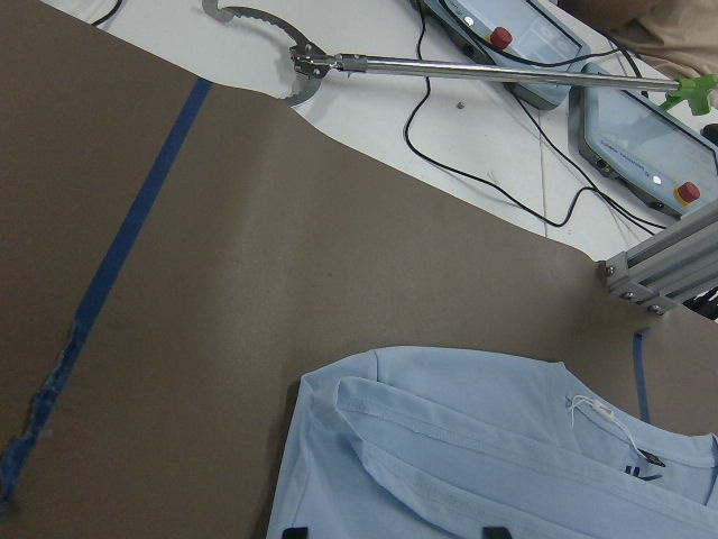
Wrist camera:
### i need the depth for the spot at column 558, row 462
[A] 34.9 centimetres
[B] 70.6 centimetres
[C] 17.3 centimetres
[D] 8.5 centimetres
A

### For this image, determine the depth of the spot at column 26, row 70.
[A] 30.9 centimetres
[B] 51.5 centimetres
A

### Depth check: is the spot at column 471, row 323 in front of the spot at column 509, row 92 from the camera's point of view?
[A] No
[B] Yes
B

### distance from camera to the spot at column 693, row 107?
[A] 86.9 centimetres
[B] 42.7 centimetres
A

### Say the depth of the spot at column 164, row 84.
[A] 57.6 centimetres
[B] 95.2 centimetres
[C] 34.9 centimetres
C

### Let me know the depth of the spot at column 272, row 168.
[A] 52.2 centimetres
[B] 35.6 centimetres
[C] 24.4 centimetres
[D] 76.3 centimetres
B

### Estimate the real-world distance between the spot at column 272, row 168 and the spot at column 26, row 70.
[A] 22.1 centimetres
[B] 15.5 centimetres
B

